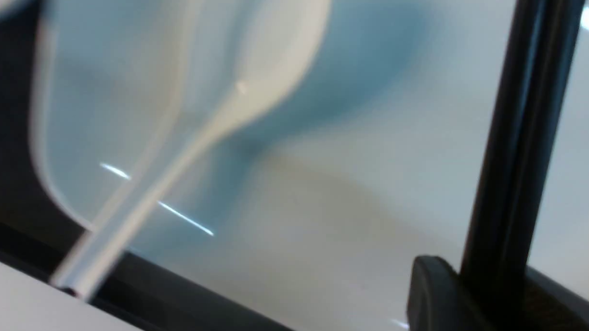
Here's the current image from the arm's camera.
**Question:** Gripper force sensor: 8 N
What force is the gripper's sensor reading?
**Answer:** The gripper force sensor reads 8 N.

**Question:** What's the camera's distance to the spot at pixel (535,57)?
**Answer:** 101 millimeters

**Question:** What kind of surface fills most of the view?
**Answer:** Most of the view is a smooth, shiny, pale surface with a rounded corner and dark edging.

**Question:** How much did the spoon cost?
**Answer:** The photo can't tell us that.

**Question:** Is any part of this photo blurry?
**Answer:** Yes, parts of the photo are out of focus.

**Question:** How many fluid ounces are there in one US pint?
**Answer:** There are 16 US fluid ounces in one US pint.

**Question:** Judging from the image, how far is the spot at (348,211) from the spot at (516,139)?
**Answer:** 94 millimeters

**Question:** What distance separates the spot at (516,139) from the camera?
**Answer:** 106 millimeters

